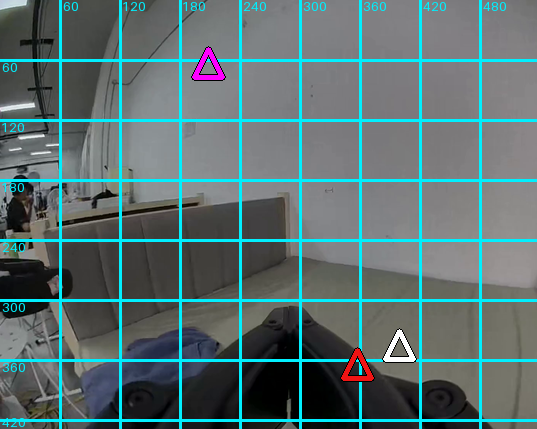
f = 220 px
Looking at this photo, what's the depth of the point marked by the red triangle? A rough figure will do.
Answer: About 6 cm.
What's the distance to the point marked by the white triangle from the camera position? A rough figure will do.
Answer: About 45 cm.
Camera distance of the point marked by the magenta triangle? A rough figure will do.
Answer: About 172 cm.
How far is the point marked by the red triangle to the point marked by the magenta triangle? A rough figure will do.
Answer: About 232 cm.
